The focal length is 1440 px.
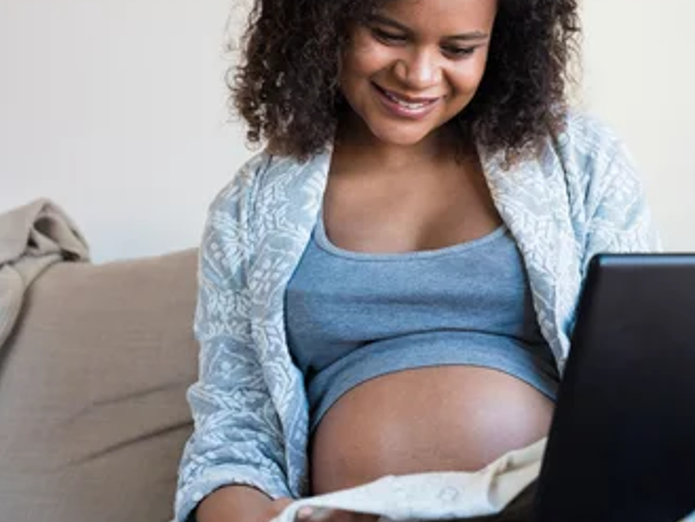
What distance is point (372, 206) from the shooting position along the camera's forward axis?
1.43 m

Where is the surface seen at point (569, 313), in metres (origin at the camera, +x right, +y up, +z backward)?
(0.21, -0.05, -1.32)

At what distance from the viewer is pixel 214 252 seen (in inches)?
57.3

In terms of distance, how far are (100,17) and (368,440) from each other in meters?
1.24

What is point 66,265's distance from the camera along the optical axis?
2093mm

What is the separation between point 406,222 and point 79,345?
0.71m

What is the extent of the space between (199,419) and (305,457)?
12 cm

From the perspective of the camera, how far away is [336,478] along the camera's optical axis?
128 centimetres

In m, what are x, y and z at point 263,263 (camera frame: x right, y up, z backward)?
(-0.08, 0.00, -1.40)

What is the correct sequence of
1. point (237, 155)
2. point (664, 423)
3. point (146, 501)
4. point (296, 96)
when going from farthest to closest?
point (237, 155) > point (146, 501) > point (296, 96) > point (664, 423)

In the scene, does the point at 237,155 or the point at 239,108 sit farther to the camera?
the point at 237,155

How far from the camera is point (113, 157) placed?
230 cm

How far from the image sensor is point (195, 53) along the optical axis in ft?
7.24

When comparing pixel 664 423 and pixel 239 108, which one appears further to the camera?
pixel 239 108

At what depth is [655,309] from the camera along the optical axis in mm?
884

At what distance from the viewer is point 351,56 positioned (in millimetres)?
1351

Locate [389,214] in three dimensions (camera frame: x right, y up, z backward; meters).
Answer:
(0.04, 0.05, -1.42)

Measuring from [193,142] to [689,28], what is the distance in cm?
79

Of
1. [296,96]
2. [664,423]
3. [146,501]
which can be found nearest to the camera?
[664,423]

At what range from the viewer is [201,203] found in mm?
2214

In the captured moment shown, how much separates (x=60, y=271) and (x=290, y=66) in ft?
2.51

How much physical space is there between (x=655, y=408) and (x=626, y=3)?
40.5 inches

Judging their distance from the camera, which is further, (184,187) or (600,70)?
(184,187)
